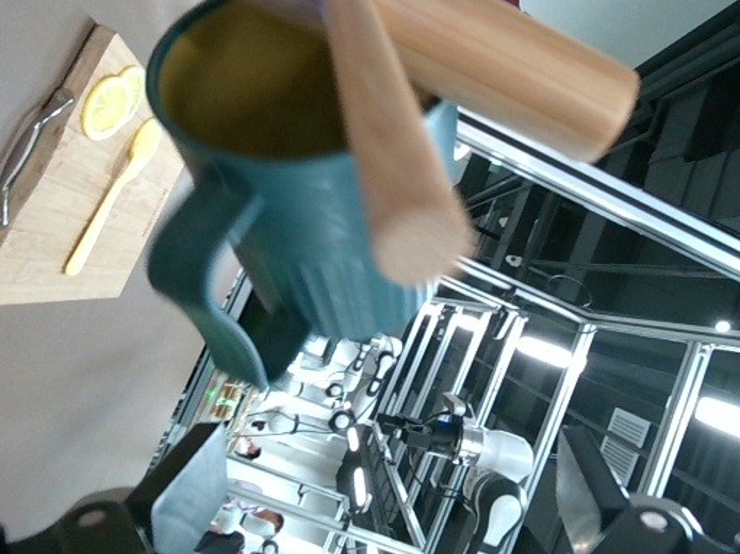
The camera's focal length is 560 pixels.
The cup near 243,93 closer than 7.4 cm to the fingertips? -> No.
